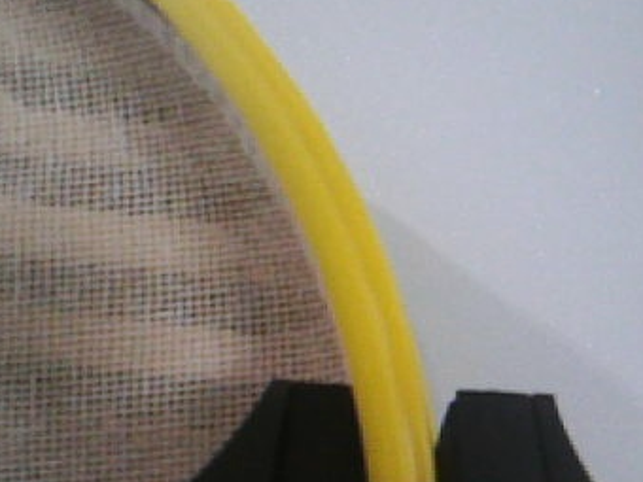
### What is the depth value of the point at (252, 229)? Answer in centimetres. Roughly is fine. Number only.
15

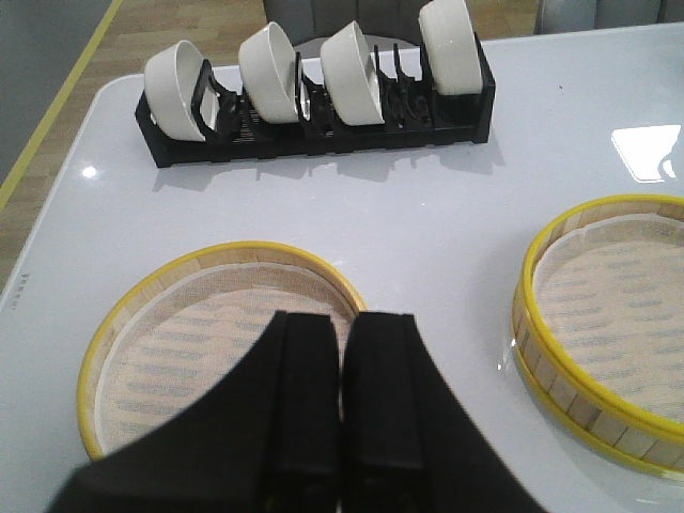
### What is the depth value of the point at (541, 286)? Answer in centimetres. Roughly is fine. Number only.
44

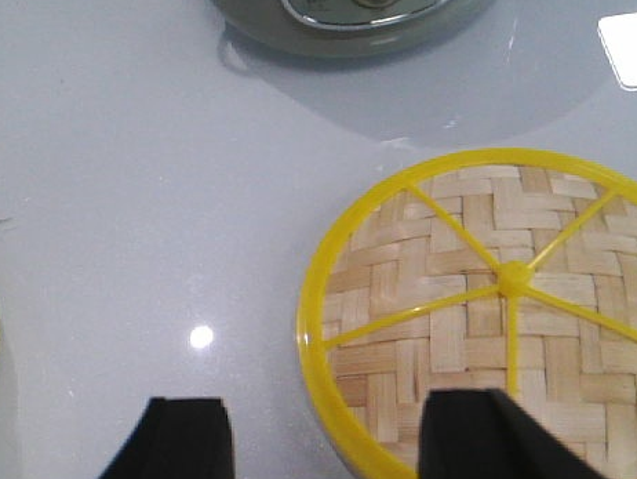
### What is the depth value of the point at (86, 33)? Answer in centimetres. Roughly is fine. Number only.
56

